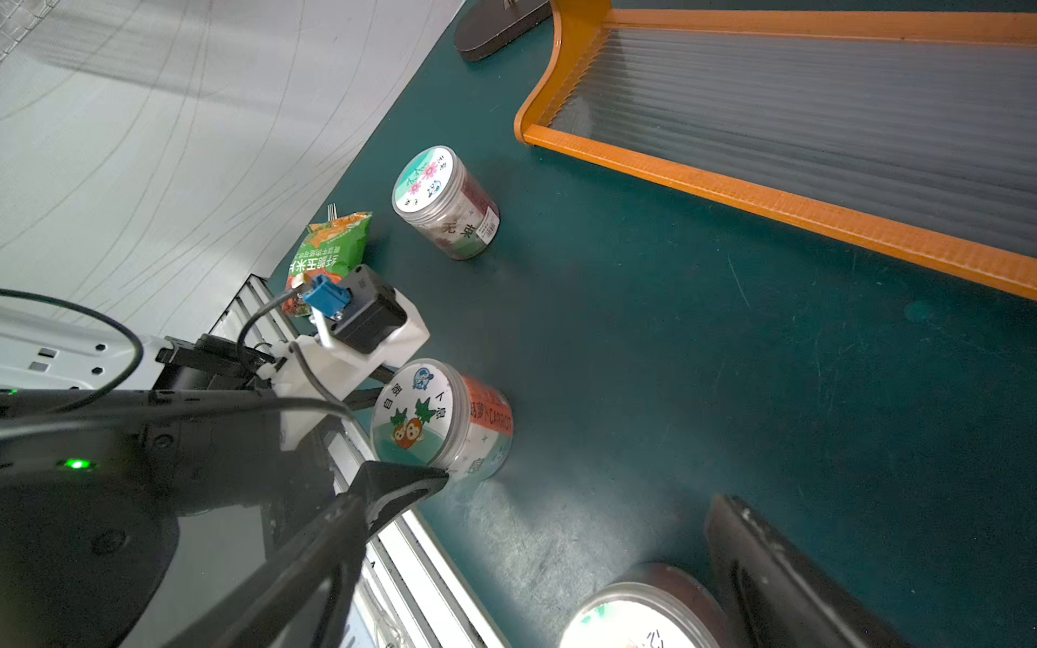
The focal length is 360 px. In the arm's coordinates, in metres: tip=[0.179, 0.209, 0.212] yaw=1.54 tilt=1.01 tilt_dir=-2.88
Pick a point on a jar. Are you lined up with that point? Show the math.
Jar: at (440, 201)
Going straight down, the gripper lands at: (652, 520)
Gap right in the image ~ -0.153 m
Gap up in the image ~ 0.260 m
Image right, in the arm's axes = (cos(yaw), sin(yaw)) = (cos(1.54), sin(1.54)) = (0.031, 1.000)
Image up, in the arm's axes = (-sin(yaw), cos(yaw)) = (-1.000, 0.031)
Move = gap right * image right + gap up * image up = -0.153 * (0.031, 1.000) + 0.260 * (-1.000, 0.031) = (-0.265, -0.145) m
Target = tip + move = (0.179, 0.209) + (-0.265, -0.145) = (-0.086, 0.064) m
Length of the move = sqrt((-0.265)**2 + (-0.145)**2) = 0.302 m
Lined up (within 0.02 m)? 0.302 >= 0.02, so no
